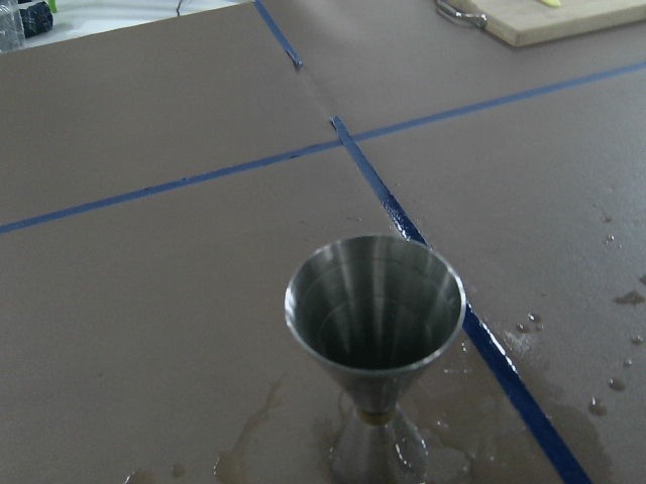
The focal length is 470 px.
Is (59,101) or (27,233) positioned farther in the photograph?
(59,101)

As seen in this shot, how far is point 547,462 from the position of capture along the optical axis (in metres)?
0.198

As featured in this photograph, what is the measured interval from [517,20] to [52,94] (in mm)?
501

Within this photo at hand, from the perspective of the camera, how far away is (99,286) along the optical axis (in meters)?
0.299

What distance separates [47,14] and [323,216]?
38.81 inches

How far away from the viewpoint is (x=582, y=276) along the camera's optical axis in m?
0.265

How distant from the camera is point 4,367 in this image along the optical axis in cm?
26.3

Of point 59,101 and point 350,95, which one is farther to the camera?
point 59,101

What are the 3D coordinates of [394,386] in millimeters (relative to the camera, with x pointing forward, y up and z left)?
(129, -39, -19)

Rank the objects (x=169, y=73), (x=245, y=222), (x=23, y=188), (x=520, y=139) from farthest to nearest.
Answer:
(x=169, y=73) > (x=23, y=188) > (x=520, y=139) > (x=245, y=222)

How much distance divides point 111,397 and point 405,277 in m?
0.179

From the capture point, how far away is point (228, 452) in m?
0.216

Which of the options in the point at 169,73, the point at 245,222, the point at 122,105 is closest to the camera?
the point at 245,222

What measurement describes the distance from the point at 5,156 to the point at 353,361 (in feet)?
1.374

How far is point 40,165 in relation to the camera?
410mm

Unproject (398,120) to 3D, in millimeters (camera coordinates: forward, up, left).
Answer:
(401, 106, -64)

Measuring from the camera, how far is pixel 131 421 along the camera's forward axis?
23.2cm

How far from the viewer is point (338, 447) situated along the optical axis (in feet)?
0.695

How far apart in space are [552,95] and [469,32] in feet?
0.507

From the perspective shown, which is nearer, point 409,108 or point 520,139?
point 520,139

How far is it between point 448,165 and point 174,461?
26.3cm

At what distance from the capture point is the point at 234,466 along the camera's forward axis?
0.694 ft

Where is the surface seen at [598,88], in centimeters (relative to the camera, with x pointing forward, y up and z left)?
(40.5, 13.6, -23.7)
